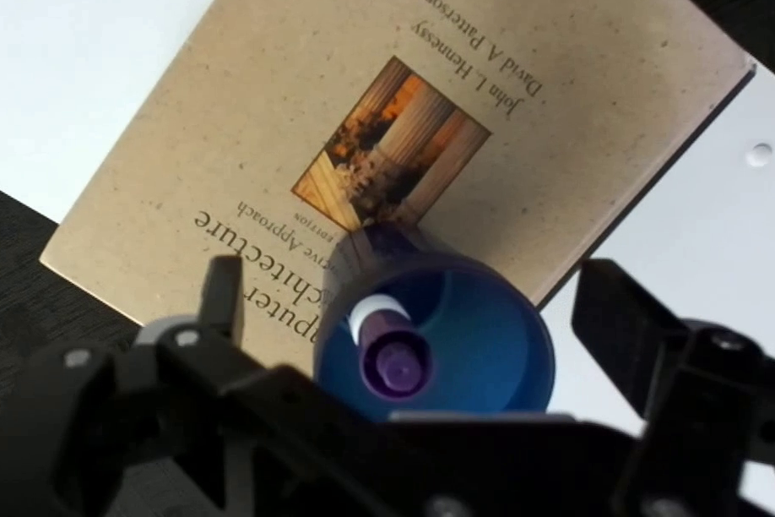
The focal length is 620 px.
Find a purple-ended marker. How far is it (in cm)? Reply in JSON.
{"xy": [394, 349], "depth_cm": 14.7}
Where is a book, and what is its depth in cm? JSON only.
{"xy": [450, 72], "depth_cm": 24.7}
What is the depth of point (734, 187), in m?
0.366
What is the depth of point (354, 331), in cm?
17.5
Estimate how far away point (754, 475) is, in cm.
42.5
